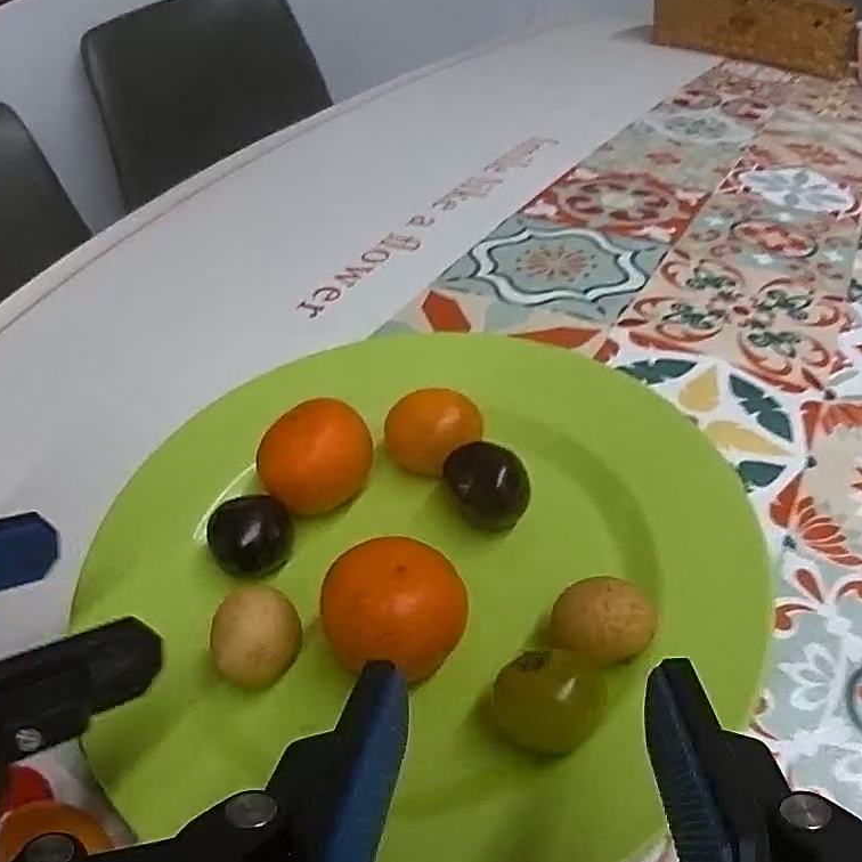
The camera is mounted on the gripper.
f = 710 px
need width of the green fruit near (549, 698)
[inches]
Approximately 1.1 inches.

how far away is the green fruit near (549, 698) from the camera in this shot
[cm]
Looks like 16.6 centimetres.

